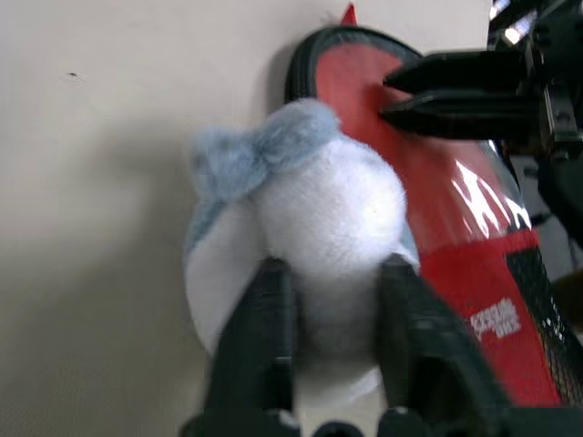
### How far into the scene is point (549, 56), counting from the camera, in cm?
15.5 centimetres

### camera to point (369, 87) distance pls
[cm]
20.6 centimetres

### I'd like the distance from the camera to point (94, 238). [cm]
11.3 centimetres

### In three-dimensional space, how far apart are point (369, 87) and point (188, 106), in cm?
10.8 centimetres

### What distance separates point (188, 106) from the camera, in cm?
15.1 centimetres

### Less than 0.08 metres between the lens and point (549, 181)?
Nope

